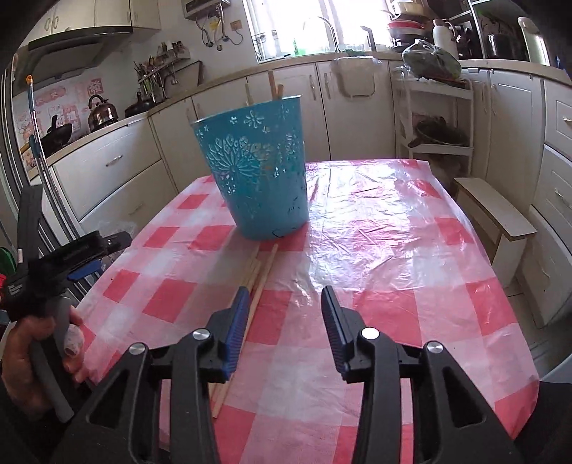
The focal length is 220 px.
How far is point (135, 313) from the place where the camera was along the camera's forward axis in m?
0.20

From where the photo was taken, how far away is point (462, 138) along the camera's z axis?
0.71 m

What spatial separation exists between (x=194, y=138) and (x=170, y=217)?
1069 millimetres

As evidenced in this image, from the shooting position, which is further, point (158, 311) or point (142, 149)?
point (142, 149)

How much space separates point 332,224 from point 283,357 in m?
0.17

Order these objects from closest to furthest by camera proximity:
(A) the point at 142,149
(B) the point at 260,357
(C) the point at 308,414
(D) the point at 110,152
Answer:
(C) the point at 308,414 < (B) the point at 260,357 < (D) the point at 110,152 < (A) the point at 142,149

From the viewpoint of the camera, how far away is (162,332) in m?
0.18

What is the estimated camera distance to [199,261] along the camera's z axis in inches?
10.26

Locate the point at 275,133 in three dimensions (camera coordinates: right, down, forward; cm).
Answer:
(-1.0, -10.1, 19.2)

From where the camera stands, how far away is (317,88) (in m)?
0.91

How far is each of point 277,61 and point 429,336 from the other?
4.022 ft

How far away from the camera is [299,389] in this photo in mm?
122

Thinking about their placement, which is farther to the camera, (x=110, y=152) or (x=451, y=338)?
(x=110, y=152)

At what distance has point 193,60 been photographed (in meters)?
1.25

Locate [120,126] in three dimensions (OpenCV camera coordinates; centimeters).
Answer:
(-98.4, -67.3, 89.9)

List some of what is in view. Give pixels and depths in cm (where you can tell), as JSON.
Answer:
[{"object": "small wooden stool", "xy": [497, 217]}, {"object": "white shelf trolley", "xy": [444, 149], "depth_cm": 72.7}, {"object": "teal perforated holder", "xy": [256, 171], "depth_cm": 21.0}, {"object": "pink checked table", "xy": [393, 250], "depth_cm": 21.0}]

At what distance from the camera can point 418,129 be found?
2.656 feet

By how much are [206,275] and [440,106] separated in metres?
1.26
